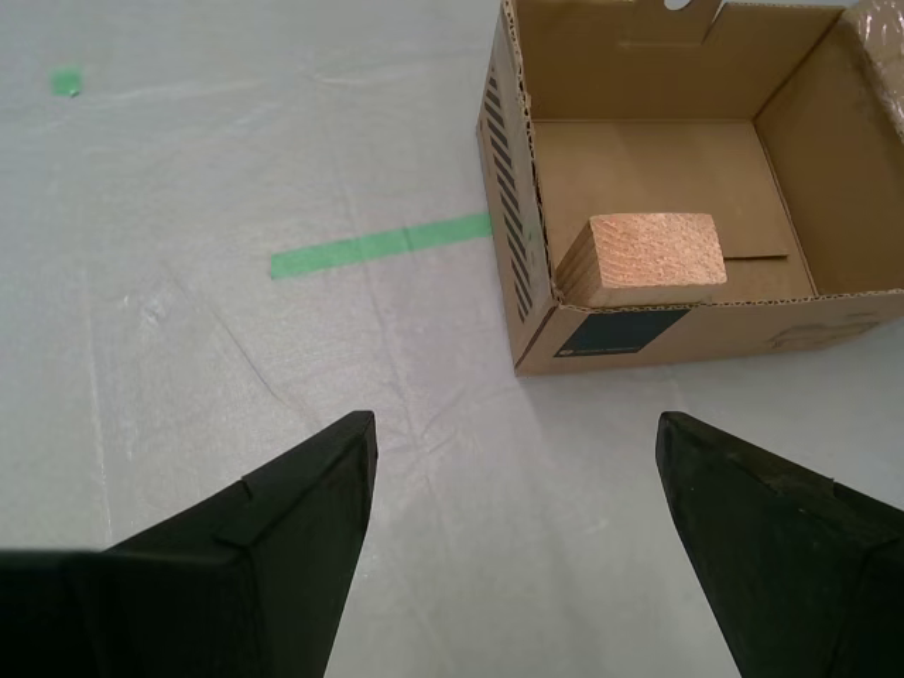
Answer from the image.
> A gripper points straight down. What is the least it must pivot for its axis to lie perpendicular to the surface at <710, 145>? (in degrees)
1
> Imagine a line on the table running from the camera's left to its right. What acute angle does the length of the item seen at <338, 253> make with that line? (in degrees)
17
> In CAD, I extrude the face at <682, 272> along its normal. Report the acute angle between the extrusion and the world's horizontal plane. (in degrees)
84
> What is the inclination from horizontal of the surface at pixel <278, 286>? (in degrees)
0
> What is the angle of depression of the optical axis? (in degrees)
68
